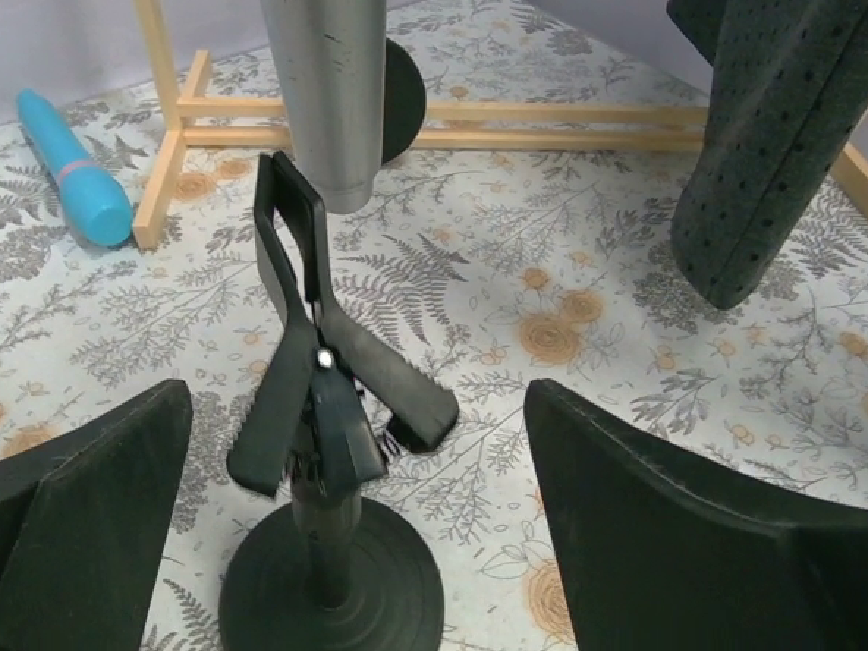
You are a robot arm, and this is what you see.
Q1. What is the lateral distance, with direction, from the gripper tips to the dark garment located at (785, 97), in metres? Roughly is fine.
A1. Approximately 0.21 metres to the right.

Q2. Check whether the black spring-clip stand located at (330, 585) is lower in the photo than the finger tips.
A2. Yes.

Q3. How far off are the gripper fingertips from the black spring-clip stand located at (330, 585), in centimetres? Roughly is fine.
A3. 17 centimetres, roughly.

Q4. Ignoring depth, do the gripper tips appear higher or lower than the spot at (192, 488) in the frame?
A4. In the frame, the gripper tips appear higher than the spot at (192, 488).

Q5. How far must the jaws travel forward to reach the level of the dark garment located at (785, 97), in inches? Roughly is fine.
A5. I'd say 8 inches.

